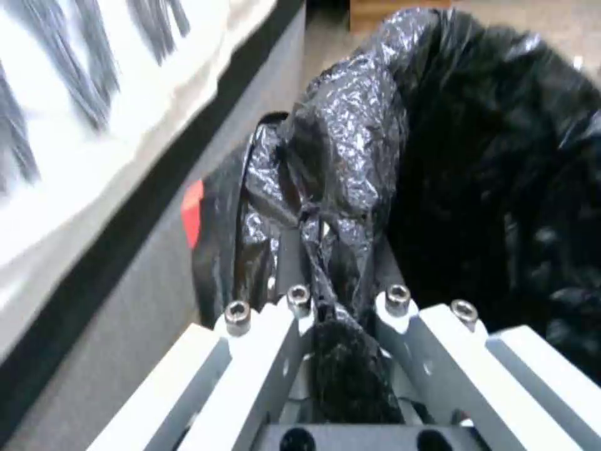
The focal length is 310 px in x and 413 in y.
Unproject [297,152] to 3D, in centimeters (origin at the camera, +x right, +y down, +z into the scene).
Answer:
(-0.1, -2.3, 12.8)

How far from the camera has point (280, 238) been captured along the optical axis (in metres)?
0.12

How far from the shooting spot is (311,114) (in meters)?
0.12

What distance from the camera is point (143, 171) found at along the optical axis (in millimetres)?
337

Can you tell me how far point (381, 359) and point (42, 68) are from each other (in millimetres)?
284

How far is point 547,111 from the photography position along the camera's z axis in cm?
16.4

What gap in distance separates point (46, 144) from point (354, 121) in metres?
0.24

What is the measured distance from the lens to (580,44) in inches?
41.50

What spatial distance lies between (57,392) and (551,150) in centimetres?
43.2

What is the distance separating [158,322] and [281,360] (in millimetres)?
432

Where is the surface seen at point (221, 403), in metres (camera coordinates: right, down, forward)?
(-0.017, 0.029, 0.066)

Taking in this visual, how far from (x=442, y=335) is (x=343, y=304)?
0.03 metres

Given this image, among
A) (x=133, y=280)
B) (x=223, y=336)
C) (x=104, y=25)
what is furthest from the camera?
(x=133, y=280)

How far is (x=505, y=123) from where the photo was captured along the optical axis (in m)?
0.17

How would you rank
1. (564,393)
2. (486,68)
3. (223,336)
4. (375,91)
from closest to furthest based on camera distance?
(564,393)
(223,336)
(375,91)
(486,68)

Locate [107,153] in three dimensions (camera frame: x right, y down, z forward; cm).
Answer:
(-17.4, -4.9, 27.5)

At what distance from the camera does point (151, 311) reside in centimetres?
43.2

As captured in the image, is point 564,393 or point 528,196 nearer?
point 564,393

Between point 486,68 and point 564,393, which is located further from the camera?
point 486,68

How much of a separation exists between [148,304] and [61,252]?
7.15 inches

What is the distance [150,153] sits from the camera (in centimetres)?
33.9

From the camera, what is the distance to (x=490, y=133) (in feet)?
0.58

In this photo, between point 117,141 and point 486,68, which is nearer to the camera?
point 486,68
